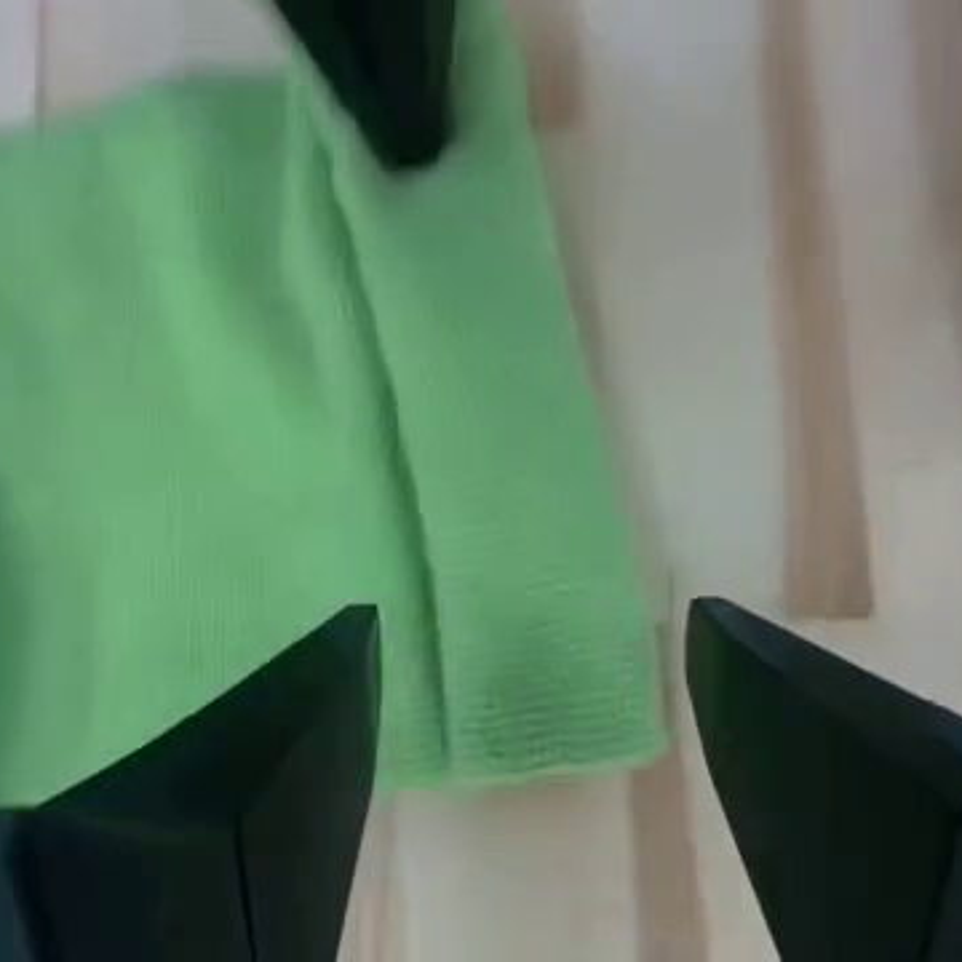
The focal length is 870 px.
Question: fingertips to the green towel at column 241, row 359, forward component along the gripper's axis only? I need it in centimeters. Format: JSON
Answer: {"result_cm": 8.8}

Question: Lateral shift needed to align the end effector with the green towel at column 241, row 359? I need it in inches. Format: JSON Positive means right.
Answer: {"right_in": -2.2}

